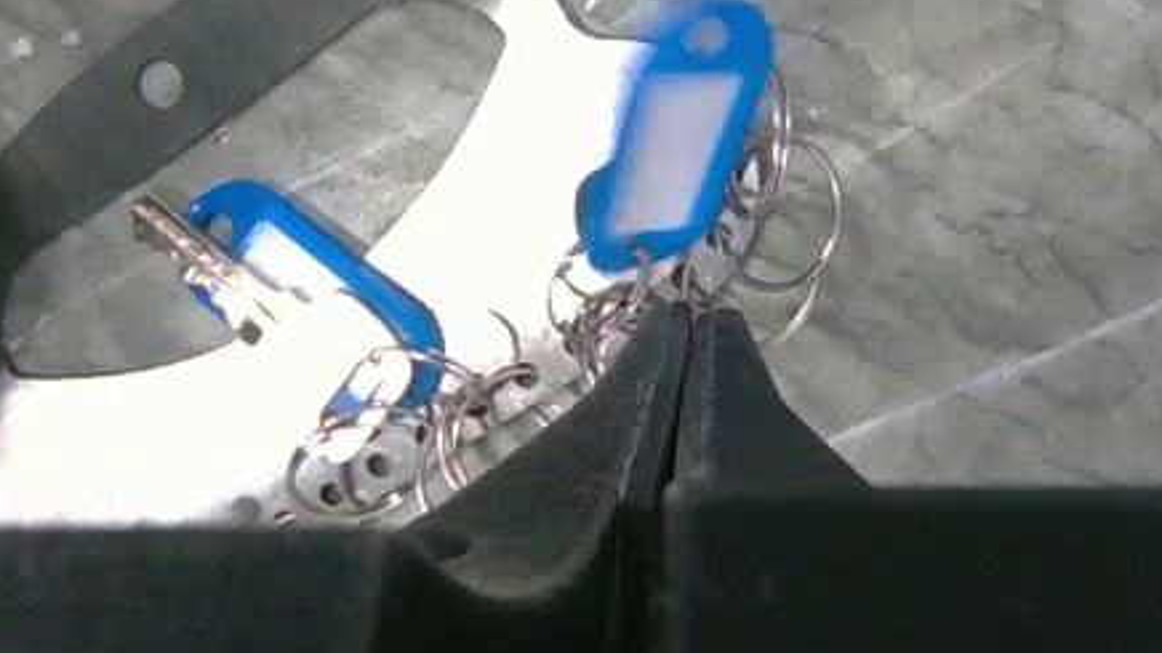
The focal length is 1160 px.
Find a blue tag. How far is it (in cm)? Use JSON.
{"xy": [654, 193], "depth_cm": 17.6}
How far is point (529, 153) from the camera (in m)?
0.179
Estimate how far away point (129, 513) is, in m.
0.196
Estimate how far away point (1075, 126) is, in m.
0.171
